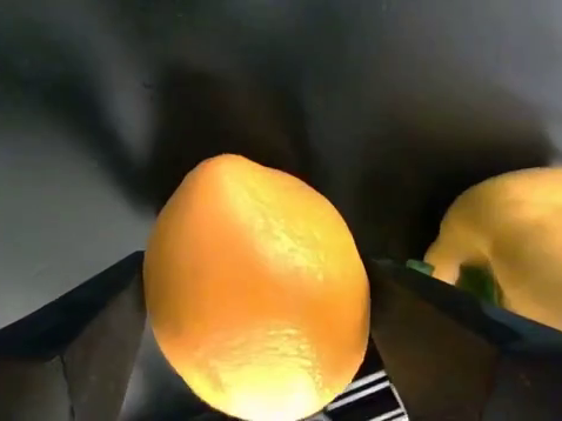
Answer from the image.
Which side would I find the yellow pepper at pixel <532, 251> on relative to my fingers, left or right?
right

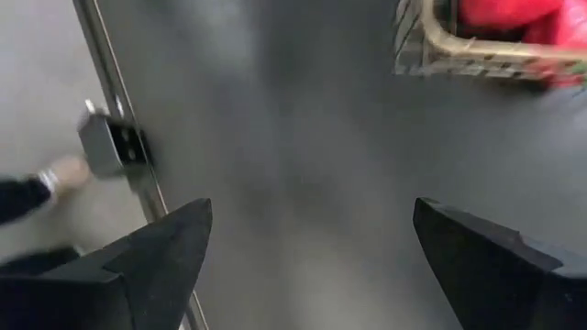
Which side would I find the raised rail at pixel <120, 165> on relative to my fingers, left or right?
left

